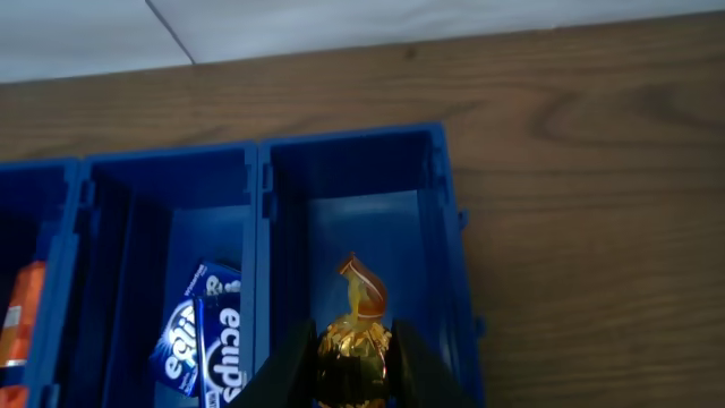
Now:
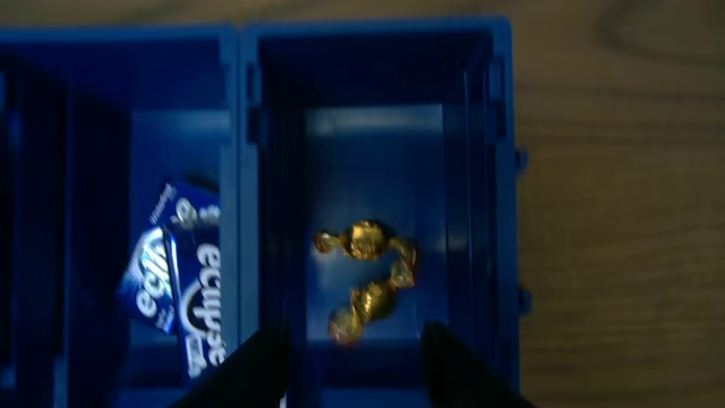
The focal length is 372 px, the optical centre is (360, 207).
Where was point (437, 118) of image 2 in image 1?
[413, 201]
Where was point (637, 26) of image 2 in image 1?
[560, 123]
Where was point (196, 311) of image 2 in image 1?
[216, 367]
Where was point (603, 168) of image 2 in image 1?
[555, 231]
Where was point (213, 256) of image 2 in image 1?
[232, 318]
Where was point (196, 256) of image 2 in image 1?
[219, 318]
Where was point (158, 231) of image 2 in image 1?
[189, 302]
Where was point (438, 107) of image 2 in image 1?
[414, 193]
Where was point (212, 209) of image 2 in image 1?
[235, 282]
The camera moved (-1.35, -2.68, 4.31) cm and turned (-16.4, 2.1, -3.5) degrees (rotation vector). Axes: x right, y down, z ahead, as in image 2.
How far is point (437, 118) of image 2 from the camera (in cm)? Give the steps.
Match in image 1: (413, 201)
Lens distortion: small
With the camera's turn undone = (413, 201) rotated by (16.4, -2.1, 3.5) degrees = (405, 94)
Disparity in x = 405 - 437 = -32 px
Pixels from centre = 405 - 360 = 45 px
Depth = (focal length · move right - pixels from centre · move ahead) / disparity = (372 · (-1.35) - 45 · 4.31) / (-32) = (-502.2 - 193.95) / (-32) = -696.15 / (-32) = 21.8 cm
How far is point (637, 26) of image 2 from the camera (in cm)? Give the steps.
Match in image 1: (560, 123)
Lens distortion: small
With the camera's turn undone = (560, 123) rotated by (16.4, -2.1, 3.5) degrees = (572, 17)
Disparity in x = 572 - 637 = -65 px
Pixels from centre = 572 - 360 = 212 px
Depth = (focal length · move right - pixels from centre · move ahead) / disparity = (372 · (-1.35) - 212 · 4.31) / (-65) = (-502.2 - 913.72) / (-65) = -1415.92 / (-65) = 21.8 cm
